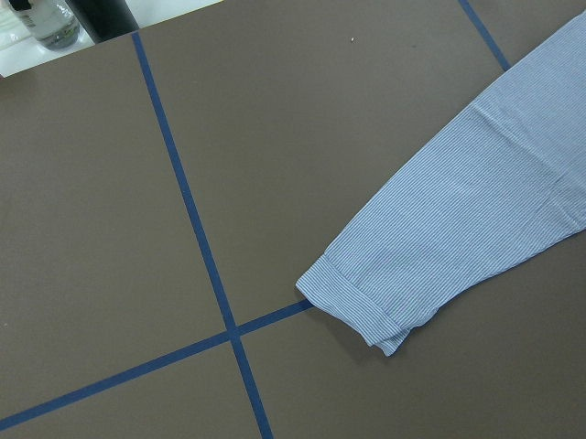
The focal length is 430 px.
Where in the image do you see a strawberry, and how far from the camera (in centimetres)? not visible
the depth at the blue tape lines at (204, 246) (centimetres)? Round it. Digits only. 45
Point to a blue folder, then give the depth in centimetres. not visible
